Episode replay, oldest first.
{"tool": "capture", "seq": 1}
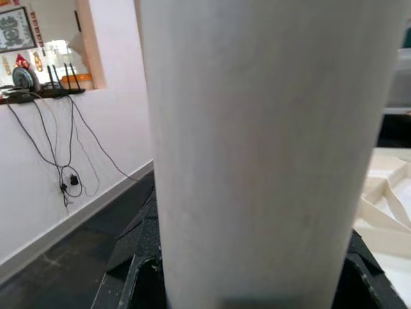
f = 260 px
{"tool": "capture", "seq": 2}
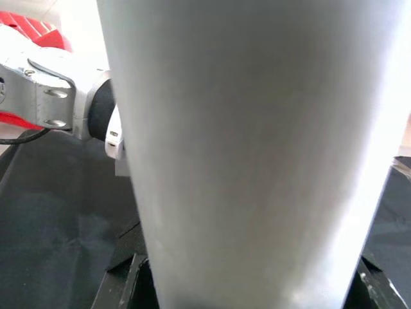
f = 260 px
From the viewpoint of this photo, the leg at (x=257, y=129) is 4.6 cm away.
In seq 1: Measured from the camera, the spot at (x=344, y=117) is 4.9 cm away.
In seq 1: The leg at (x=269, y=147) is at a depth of 4.9 cm.
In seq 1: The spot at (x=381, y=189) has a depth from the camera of 43.4 cm.
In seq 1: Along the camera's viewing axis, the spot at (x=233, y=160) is 5.1 cm out.
